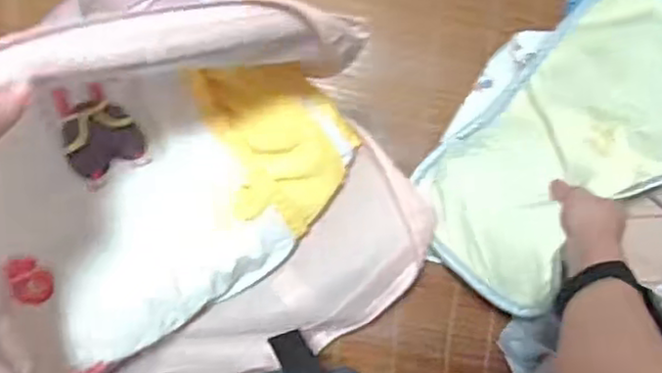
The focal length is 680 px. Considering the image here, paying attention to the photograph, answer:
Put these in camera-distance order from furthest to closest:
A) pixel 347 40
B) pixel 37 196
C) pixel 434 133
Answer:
pixel 434 133 > pixel 37 196 > pixel 347 40

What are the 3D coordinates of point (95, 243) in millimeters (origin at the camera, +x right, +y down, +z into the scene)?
(-204, 52, 626)

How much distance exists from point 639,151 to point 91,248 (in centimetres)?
52.6

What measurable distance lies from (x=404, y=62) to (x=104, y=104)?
358 mm

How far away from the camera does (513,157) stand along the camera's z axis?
0.697 meters

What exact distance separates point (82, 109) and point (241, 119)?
138 mm

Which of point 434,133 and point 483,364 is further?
point 434,133

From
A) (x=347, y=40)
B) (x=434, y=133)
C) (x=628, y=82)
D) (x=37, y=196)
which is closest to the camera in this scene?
(x=347, y=40)

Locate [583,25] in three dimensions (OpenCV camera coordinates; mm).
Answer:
(273, -172, 724)

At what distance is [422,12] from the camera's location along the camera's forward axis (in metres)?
0.825

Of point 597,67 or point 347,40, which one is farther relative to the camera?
point 597,67

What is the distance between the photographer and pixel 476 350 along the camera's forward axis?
29.70 inches

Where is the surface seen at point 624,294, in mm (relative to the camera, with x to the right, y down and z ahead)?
(206, 75, 448)

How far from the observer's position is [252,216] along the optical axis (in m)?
0.646

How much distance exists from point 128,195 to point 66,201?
5.1 cm

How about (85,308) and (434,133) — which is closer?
(85,308)

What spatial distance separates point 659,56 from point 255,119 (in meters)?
0.411

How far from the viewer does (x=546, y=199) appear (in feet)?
2.207

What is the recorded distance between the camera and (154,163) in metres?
0.632

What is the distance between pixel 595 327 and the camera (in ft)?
1.426

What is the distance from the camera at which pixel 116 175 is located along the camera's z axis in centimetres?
62.8

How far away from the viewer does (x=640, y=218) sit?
71.4 cm

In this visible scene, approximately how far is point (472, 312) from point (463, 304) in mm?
14
